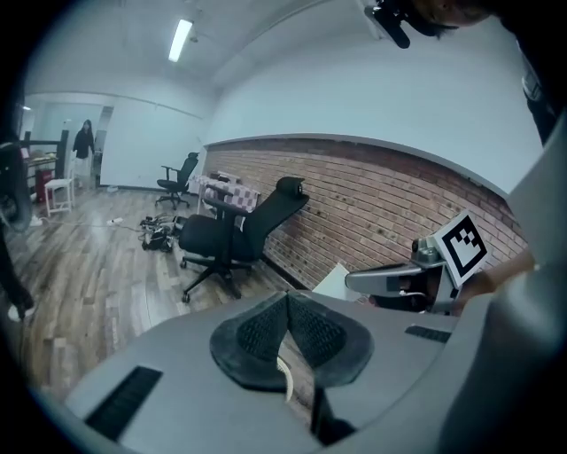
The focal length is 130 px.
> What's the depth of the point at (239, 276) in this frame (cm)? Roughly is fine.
It's about 120 centimeters away.
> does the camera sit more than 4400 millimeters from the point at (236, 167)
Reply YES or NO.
NO.
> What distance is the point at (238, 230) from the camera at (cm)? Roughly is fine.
That's 115 centimeters.
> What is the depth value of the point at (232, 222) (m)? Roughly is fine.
Somewhere near 0.67 meters.
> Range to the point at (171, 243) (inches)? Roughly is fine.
That's 45 inches.
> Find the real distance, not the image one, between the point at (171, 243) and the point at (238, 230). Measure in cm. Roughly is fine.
~78 centimeters
